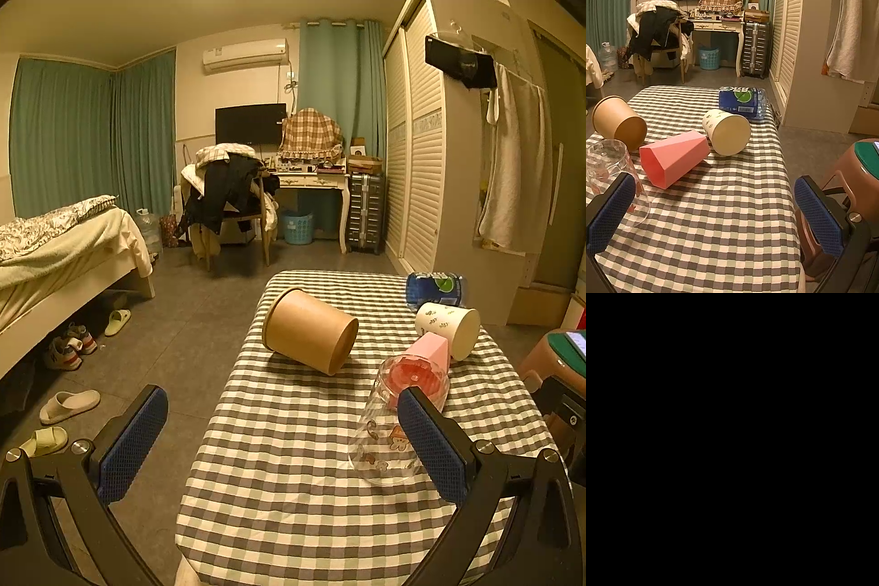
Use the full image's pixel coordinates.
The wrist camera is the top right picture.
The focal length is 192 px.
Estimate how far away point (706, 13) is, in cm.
217.8
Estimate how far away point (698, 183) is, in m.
0.267
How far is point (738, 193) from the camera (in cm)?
24.8
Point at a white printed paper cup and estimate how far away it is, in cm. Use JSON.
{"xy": [727, 132], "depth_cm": 30.0}
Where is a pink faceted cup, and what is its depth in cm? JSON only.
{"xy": [674, 158], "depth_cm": 23.9}
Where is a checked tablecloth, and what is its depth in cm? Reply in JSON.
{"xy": [716, 206], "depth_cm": 23.0}
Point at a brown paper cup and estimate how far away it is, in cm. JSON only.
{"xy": [620, 122], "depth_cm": 27.7}
